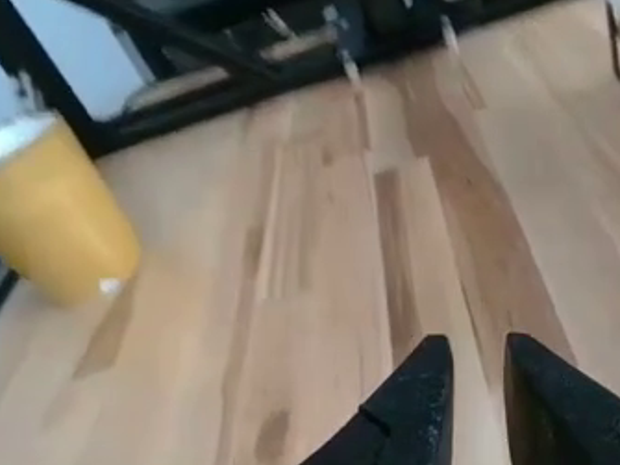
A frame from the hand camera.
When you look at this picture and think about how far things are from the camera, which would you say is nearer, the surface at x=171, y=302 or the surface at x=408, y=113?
the surface at x=171, y=302
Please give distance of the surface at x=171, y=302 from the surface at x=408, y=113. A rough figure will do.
approx. 25 centimetres
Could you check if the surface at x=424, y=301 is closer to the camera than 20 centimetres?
nope
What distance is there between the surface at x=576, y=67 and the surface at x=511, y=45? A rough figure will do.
approx. 10 centimetres
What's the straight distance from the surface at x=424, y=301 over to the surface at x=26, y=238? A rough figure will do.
approx. 28 centimetres
